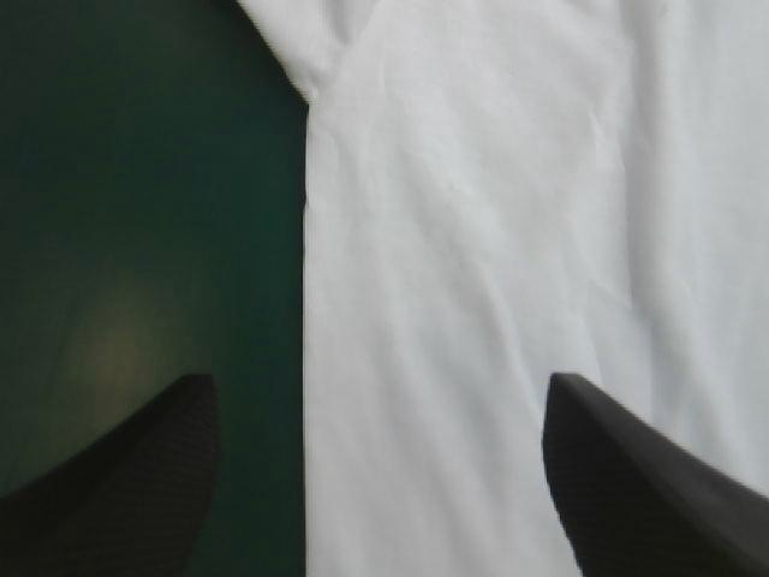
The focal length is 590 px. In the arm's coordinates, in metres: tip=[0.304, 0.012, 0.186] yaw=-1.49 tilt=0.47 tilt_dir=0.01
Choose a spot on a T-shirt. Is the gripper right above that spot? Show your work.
T-shirt: pixel (505, 265)
Where the gripper would land: (375, 368)
Gap right in the picture ~ 0.053 m
Gap up in the picture ~ 0.040 m
Picture right, in the arm's axes = (cos(yaw), sin(yaw)) = (cos(-1.49), sin(-1.49)) = (0.081, -0.997)
Picture up, in the arm's axes = (-sin(yaw), cos(yaw)) = (0.997, 0.081)
Move = gap right * picture right + gap up * picture up = 0.053 * (0.081, -0.997) + 0.040 * (0.997, 0.081) = (0.044, -0.050) m
New position = tip + move = (0.304, 0.012) + (0.044, -0.050) = (0.348, -0.038) m
Distance to move = sqrt(0.044**2 + (-0.050)**2) = 0.067 m
Lined up (within 0.02 m)? 0.067 >= 0.02, so no
